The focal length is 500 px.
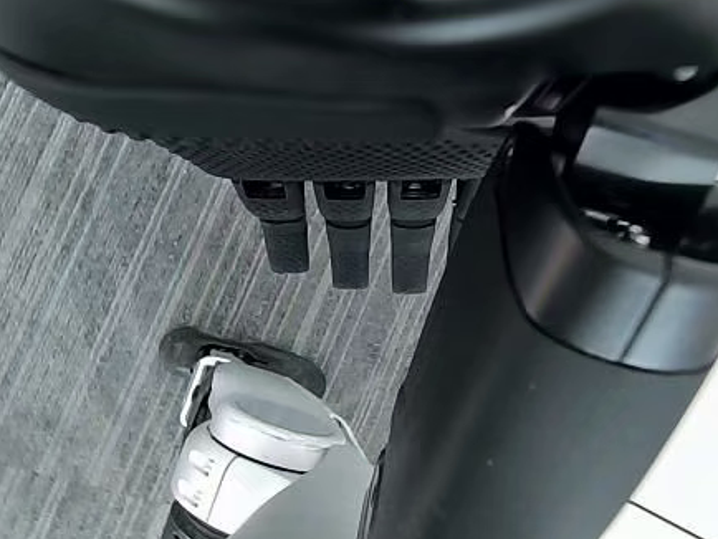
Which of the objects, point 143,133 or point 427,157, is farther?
point 427,157

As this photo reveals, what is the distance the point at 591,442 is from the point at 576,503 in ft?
0.04

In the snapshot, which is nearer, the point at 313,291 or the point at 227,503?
the point at 227,503

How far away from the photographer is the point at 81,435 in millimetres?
561

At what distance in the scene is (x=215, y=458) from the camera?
0.28 meters

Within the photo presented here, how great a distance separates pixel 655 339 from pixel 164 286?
0.55 metres

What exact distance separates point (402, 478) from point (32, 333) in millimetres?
566

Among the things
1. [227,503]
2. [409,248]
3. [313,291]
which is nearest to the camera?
[409,248]

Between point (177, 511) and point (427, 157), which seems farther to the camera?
point (177, 511)

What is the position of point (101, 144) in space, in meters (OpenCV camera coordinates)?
(-0.255, -0.124, 0.519)

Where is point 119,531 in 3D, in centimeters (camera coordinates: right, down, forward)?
(-26.8, 29.6, 58.2)

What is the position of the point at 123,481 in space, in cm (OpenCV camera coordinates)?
(-26.2, 23.7, 57.6)

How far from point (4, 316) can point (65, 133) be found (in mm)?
196

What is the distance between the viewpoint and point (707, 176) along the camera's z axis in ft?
0.20

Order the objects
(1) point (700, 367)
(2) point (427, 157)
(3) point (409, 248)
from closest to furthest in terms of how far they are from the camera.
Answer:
(1) point (700, 367), (2) point (427, 157), (3) point (409, 248)

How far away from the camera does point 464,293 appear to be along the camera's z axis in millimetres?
71

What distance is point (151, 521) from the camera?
0.59m

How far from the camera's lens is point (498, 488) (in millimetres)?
75

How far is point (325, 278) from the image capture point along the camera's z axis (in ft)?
1.94

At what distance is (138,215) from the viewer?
534 millimetres

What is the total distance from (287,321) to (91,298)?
0.20 meters

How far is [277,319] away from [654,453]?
20.99 inches

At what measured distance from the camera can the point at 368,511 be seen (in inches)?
4.54
